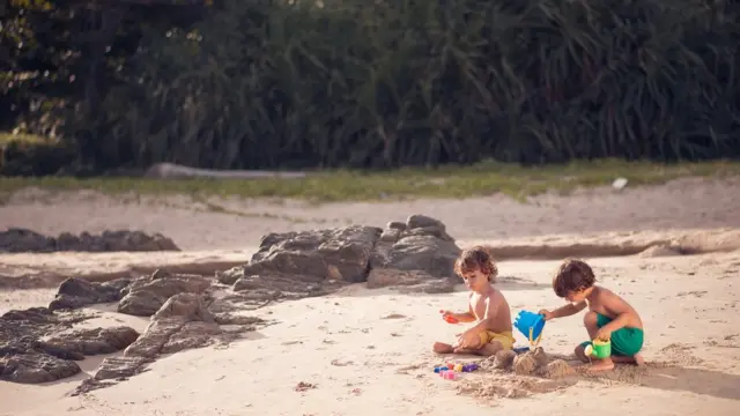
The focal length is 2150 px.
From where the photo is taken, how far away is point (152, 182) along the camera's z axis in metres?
21.7

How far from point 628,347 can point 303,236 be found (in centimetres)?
477

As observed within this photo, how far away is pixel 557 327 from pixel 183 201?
1066 centimetres

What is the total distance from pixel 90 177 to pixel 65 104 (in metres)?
2.46

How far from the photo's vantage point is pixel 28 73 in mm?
25738

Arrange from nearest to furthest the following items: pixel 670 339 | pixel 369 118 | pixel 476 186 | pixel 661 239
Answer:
1. pixel 670 339
2. pixel 661 239
3. pixel 476 186
4. pixel 369 118

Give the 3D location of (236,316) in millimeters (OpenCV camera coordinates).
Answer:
(-642, 520, 10337)

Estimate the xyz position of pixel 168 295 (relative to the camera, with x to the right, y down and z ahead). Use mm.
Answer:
(-1047, 453, 11162)

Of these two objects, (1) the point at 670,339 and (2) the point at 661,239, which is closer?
(1) the point at 670,339

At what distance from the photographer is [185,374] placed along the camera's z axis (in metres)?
8.53

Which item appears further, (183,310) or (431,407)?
(183,310)

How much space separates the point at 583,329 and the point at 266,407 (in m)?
2.11

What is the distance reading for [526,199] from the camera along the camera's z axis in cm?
1869

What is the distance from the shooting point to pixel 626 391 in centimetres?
726

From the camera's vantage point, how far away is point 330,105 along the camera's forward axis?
2392 centimetres

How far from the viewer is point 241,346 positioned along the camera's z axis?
9234 millimetres

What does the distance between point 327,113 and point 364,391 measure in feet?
53.9

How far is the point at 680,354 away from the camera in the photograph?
26.6 ft

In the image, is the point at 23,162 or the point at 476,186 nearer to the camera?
the point at 476,186

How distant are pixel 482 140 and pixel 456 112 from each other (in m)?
0.42

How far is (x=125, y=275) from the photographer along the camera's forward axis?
13597mm

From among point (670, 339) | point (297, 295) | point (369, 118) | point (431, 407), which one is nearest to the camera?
point (431, 407)

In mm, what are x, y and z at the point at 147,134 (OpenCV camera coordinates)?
(-2555, -843, 24683)
